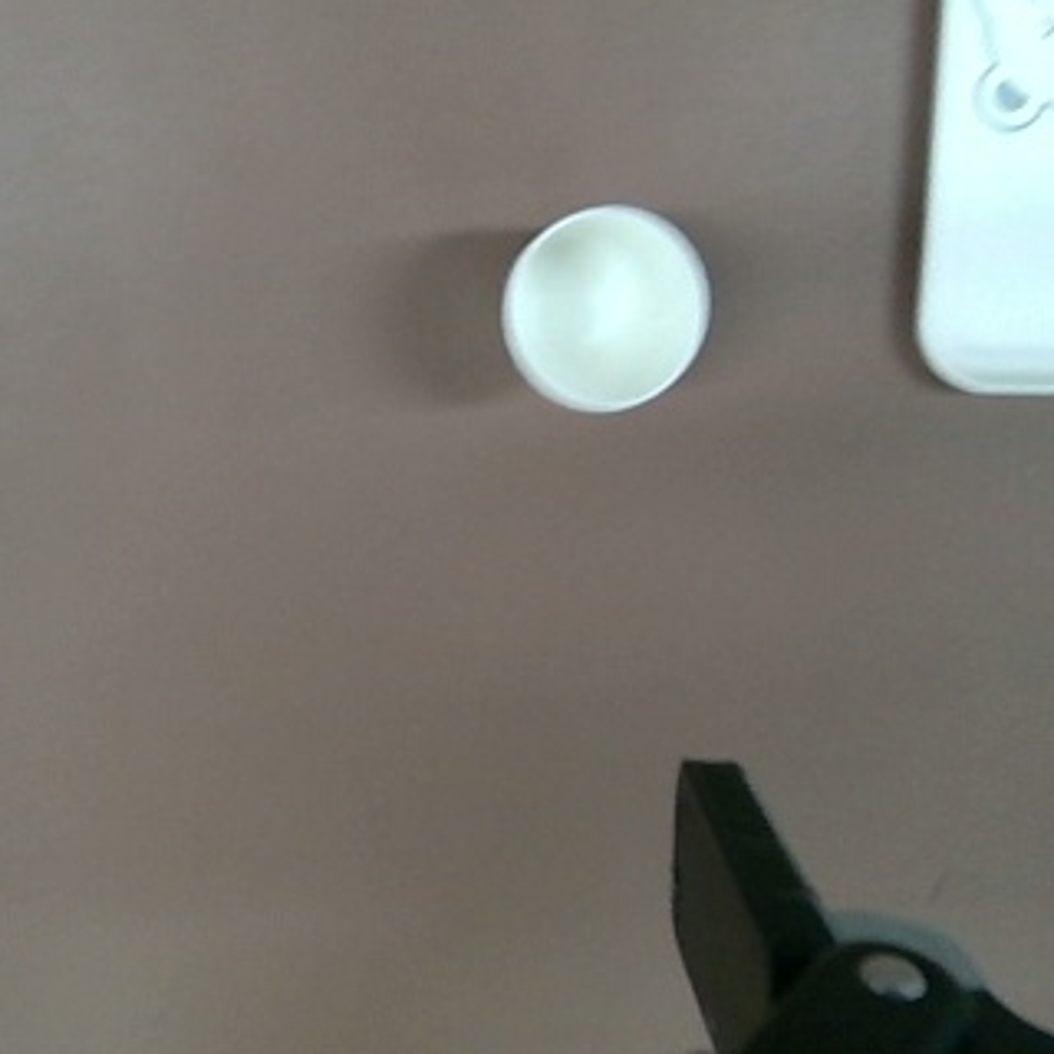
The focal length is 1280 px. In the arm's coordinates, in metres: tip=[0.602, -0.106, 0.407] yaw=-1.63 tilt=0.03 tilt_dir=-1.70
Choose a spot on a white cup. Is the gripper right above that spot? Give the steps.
White cup: pixel (607, 301)
Spot straight below the gripper: (332, 403)
Error right in the image: about 0.124 m
Error up in the image: about 0.044 m
Image right, in the arm's axes = (cos(yaw), sin(yaw)) = (cos(-1.63), sin(-1.63)) = (-0.059, -0.998)
Image up, in the arm's axes = (-sin(yaw), cos(yaw)) = (0.998, -0.059)
Move = error right * image right + error up * image up = 0.124 * (-0.059, -0.998) + 0.044 * (0.998, -0.059) = (0.037, -0.126) m
New position = tip + move = (0.602, -0.106) + (0.037, -0.126) = (0.639, -0.232) m
Length of the move = sqrt(0.037^2 + (-0.126)^2) = 0.131 m
Lined up (within 0.02 m)? 0.131 >= 0.02, so no
